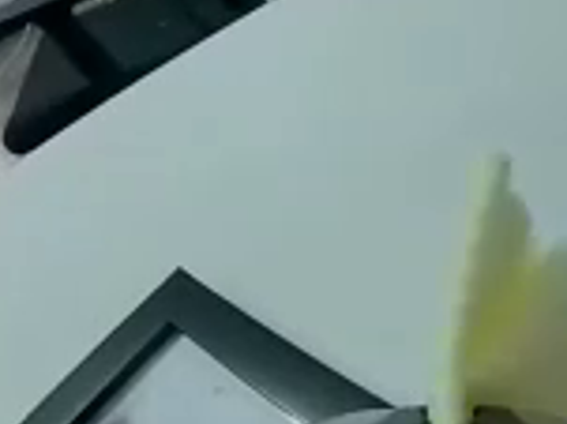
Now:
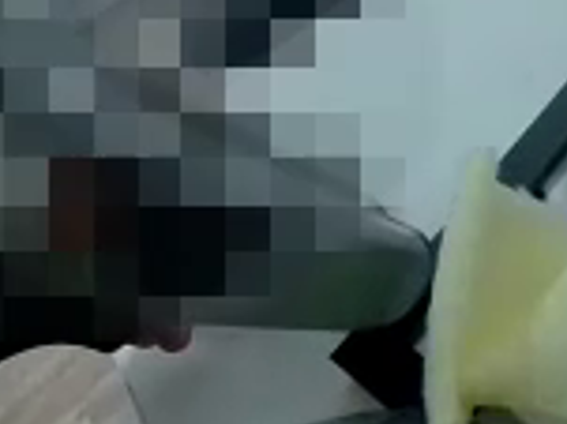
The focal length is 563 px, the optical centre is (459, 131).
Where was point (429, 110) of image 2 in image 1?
[4, 341]
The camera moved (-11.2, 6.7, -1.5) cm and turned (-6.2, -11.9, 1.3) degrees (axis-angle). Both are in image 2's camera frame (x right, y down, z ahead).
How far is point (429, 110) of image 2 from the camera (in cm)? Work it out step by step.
Match in image 1: (4, 341)
Lens distortion: too large to triangulate
Depth by eye ≈ 21.6 cm
